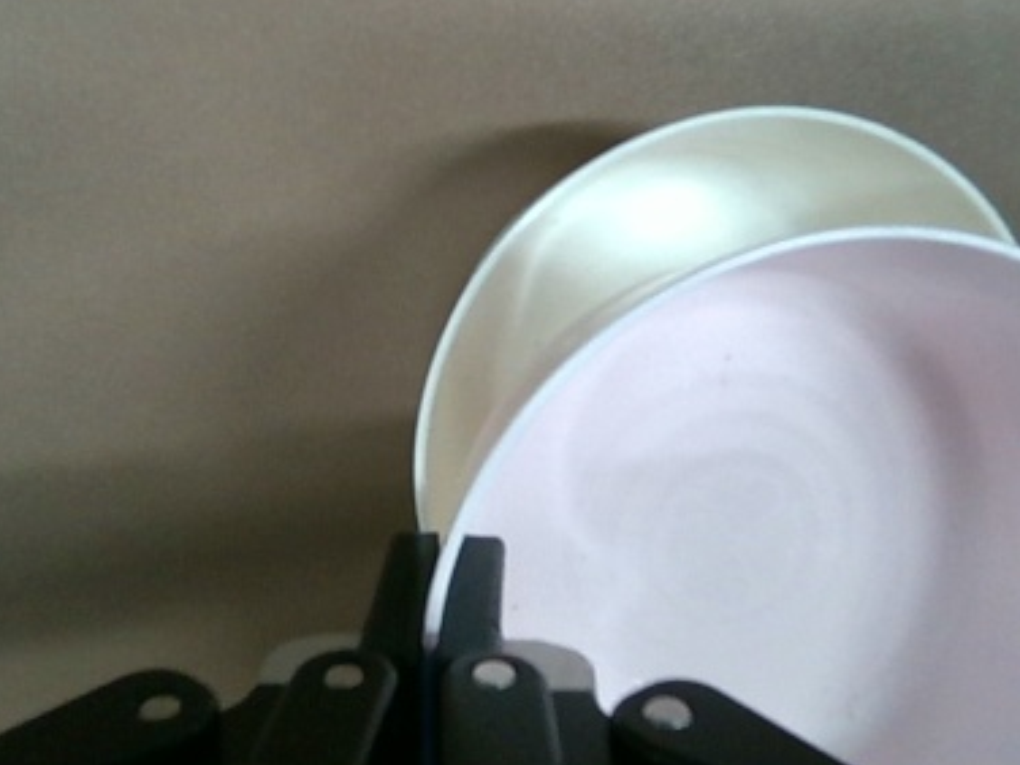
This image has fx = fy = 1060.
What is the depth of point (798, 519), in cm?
20.7
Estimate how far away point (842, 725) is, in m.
0.201
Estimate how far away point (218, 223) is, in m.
0.198
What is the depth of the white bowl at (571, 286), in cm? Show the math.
Actual size ≈ 10.6 cm
Edge pixels: (421, 396), (916, 142)
Size in the image = √((916 - 421)² + (396 - 142)²) = 556 px
Distance = focal length · actual size / size in the image = 1060 · 10.6 / 556 = 20.2 cm
